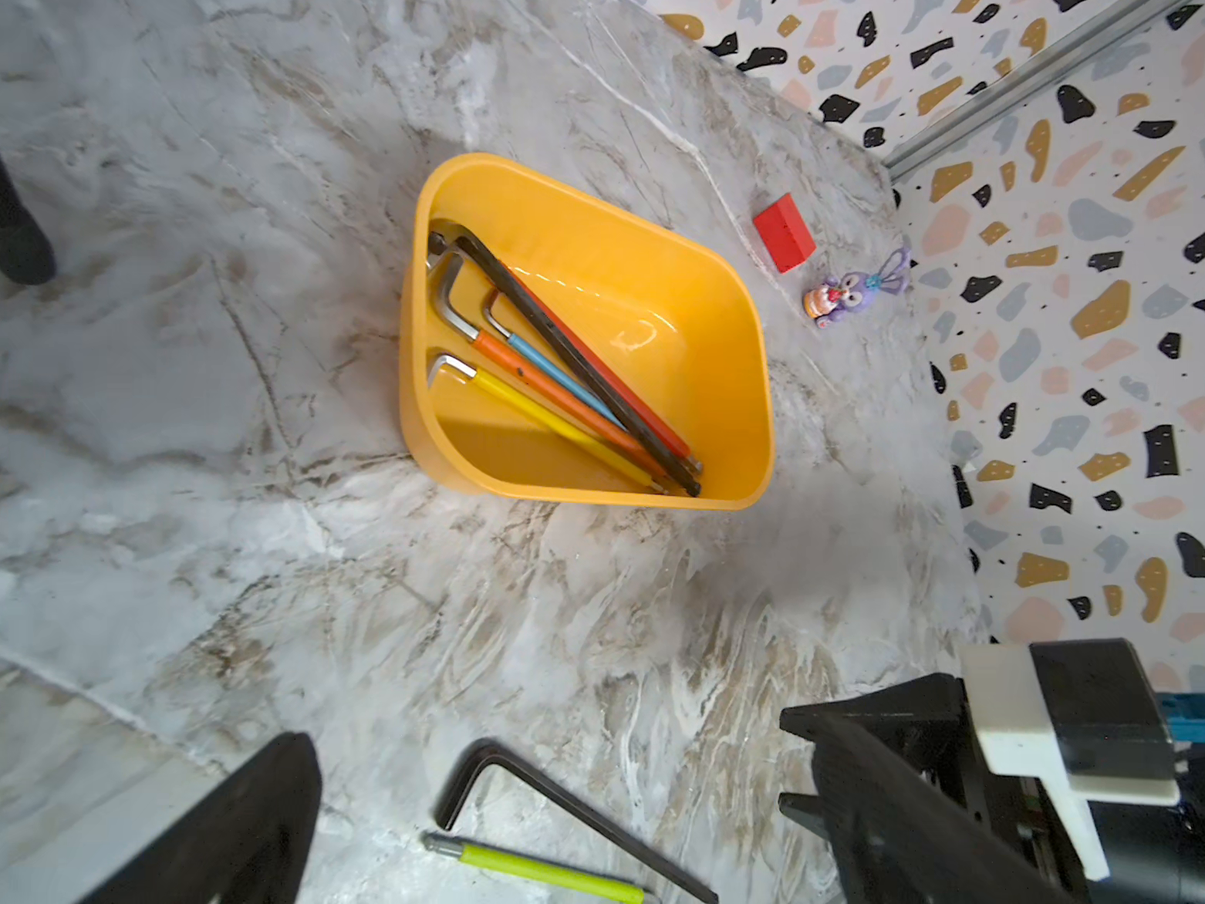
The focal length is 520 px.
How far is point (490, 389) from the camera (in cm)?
29.8
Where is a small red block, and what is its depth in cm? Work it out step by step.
Pixel: (779, 220)
Edge pixels: (770, 206), (800, 263)
Size in pixels = √((800 - 770)² + (263 - 206)²) = 64 px
Actual size ≈ 5.7 cm
Distance = focal length × actual size / size in pixels = 520 × 5.7 / 64 = 46.3 cm
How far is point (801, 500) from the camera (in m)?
0.460
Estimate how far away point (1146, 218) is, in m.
0.561
